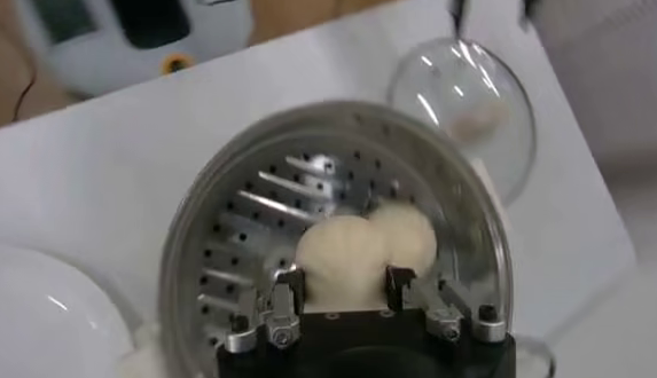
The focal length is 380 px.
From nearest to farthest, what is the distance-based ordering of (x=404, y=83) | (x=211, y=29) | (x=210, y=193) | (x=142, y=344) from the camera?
(x=142, y=344), (x=210, y=193), (x=404, y=83), (x=211, y=29)

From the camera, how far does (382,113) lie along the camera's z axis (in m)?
0.320

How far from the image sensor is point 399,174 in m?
0.392

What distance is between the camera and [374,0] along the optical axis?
148.8 cm

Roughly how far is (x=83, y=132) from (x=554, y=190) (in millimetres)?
693

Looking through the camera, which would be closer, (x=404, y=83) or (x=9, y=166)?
(x=9, y=166)

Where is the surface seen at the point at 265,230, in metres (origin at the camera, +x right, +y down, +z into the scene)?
(-0.058, 0.038, 0.348)

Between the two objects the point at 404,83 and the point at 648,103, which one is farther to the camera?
the point at 648,103

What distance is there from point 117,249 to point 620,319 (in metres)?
0.706

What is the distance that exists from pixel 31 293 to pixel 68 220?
0.273 ft

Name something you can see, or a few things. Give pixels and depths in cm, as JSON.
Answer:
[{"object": "steamer", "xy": [187, 249], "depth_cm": 29.9}]

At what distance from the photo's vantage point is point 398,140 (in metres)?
0.362

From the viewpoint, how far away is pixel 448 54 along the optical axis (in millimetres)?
617

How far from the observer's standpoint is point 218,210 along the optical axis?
334 mm

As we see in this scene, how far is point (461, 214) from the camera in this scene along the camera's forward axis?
1.232 feet

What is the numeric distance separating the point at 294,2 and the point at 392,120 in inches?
48.35

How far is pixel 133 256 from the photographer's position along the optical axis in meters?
0.445

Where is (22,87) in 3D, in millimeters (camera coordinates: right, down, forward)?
(-842, -279, 1035)
